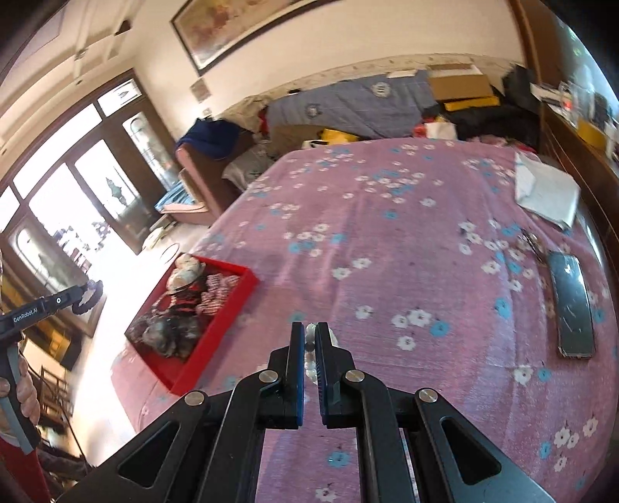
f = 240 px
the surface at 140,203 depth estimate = 287.5 cm
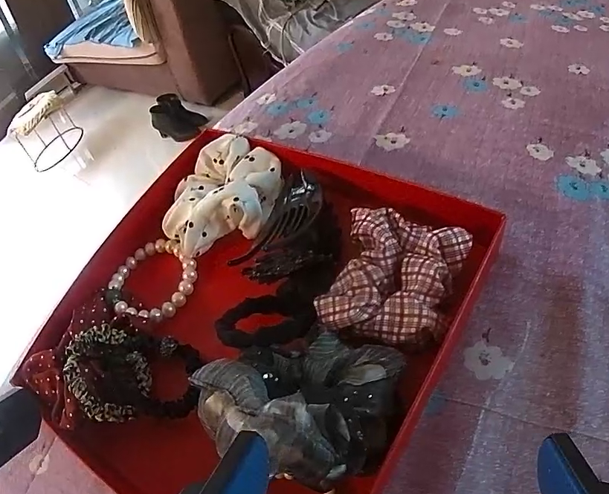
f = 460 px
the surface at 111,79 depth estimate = 233.5 cm
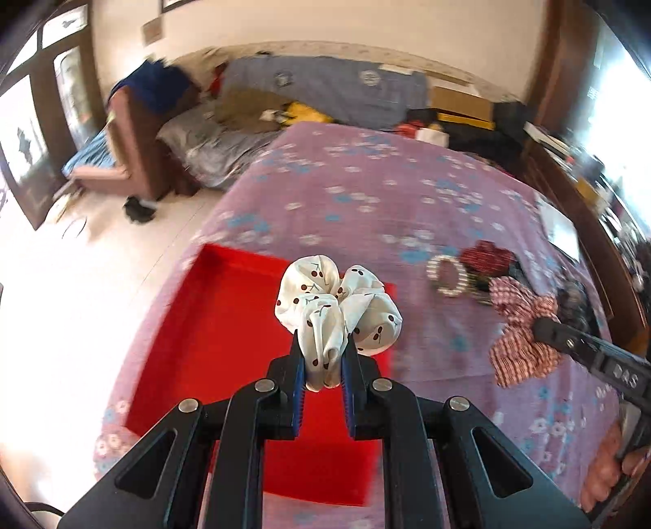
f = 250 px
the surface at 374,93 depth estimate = 123.0 cm
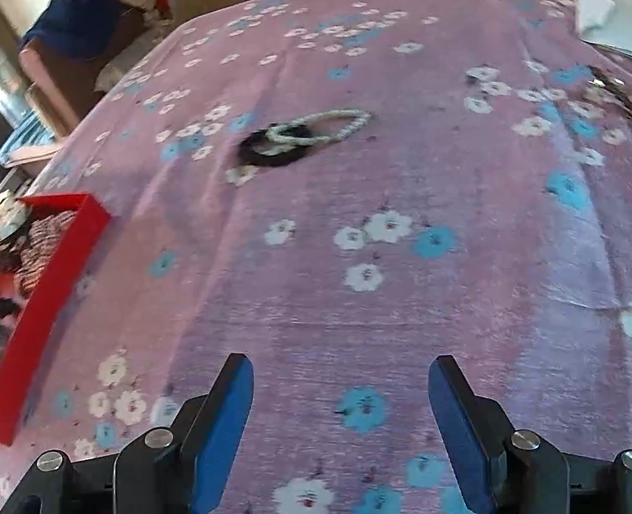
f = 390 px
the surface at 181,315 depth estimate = 23.7 cm
